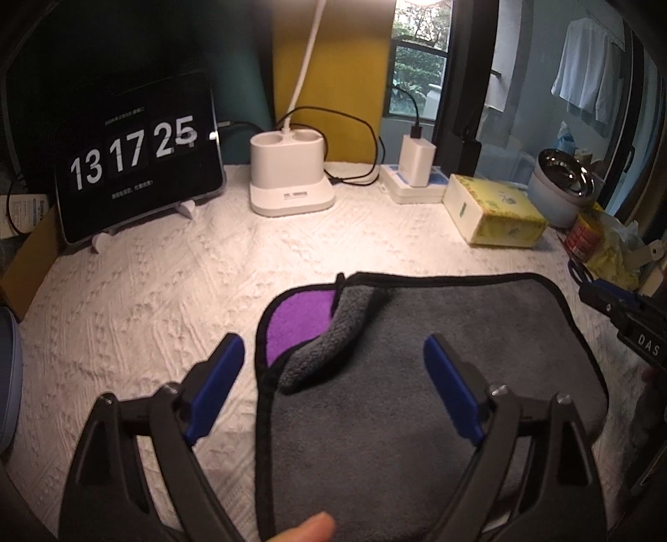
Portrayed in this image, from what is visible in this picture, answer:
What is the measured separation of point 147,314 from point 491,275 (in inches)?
12.95

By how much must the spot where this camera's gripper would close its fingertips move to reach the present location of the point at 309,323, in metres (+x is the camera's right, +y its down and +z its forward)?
(-0.016, 0.005, 0.054)

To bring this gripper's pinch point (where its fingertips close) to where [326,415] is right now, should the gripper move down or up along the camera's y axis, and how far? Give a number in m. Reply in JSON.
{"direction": "down", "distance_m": 0.051}

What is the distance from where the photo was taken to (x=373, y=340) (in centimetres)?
17.2

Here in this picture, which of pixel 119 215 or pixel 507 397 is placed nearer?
pixel 507 397

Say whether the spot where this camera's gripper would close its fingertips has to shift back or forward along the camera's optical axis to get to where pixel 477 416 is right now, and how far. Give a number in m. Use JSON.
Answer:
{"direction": "back", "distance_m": 0.071}

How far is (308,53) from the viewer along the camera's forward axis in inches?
7.92

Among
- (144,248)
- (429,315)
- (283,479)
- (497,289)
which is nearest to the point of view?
(283,479)

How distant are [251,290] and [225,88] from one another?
26.0cm

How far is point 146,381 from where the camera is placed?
0.138 m

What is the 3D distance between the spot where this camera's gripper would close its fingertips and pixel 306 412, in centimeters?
5.2

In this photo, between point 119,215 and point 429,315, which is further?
point 119,215

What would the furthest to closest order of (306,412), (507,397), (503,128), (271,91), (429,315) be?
1. (503,128)
2. (271,91)
3. (429,315)
4. (306,412)
5. (507,397)

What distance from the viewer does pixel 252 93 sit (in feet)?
0.851

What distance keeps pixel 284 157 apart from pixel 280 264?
135 mm

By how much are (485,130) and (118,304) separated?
233.1 centimetres

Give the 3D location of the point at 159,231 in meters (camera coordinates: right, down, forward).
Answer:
(-0.205, -0.045, 0.251)

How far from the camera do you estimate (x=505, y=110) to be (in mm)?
1421

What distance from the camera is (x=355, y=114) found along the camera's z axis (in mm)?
280

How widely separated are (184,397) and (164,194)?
0.282 metres

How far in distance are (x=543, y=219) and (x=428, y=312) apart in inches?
8.60

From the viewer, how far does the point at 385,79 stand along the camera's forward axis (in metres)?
0.239

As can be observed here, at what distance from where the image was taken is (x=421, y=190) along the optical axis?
0.306m

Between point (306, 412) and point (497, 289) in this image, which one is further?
point (497, 289)

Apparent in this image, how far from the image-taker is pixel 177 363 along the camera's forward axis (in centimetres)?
15.2

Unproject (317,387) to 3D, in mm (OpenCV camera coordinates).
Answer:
(-9, 72, 145)

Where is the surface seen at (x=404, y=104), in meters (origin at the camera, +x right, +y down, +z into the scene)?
(0.615, -1.402, 1.775)
